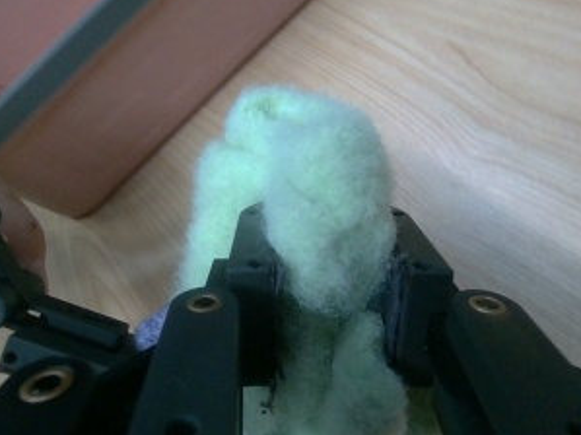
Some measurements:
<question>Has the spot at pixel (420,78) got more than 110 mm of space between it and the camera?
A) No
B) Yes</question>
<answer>B)</answer>
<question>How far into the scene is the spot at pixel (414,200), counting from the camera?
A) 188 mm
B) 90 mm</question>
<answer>A)</answer>
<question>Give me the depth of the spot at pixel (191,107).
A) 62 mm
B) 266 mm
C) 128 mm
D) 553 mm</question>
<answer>B)</answer>
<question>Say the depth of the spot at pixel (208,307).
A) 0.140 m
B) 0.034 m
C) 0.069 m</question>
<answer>C)</answer>
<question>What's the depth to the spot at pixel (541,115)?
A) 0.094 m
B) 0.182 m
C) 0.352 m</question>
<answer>B)</answer>
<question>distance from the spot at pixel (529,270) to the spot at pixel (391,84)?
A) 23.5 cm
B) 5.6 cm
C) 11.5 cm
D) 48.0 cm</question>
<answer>C)</answer>
